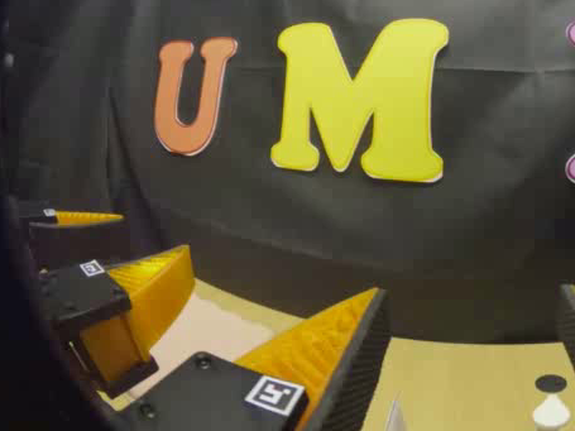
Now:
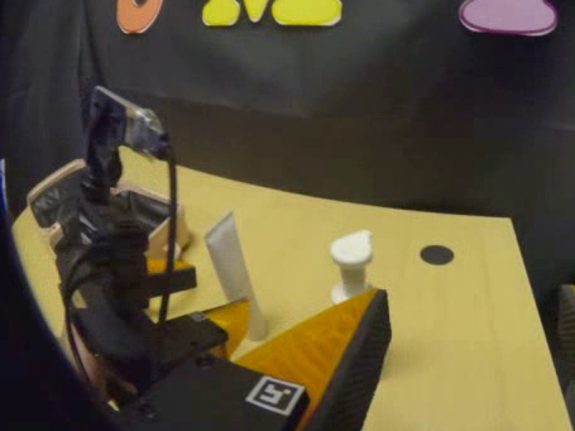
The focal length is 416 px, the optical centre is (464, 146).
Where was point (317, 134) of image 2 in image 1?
[417, 284]
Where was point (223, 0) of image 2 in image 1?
[297, 143]
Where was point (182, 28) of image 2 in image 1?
[245, 162]
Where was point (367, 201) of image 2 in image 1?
[467, 343]
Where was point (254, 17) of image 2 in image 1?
[339, 166]
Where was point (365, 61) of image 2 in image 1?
[468, 214]
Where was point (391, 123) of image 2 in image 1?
[494, 272]
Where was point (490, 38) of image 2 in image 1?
out of view
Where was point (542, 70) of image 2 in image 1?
out of view
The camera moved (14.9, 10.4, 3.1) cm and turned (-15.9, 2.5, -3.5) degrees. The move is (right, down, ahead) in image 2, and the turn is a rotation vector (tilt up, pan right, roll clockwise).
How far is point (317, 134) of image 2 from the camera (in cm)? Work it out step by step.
In image 1: (417, 284)
Lens distortion: too large to triangulate
Estimated depth ≈ 78.0 cm
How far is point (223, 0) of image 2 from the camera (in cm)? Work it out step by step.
In image 1: (297, 143)
Lens distortion: too large to triangulate
Estimated depth ≈ 71.0 cm
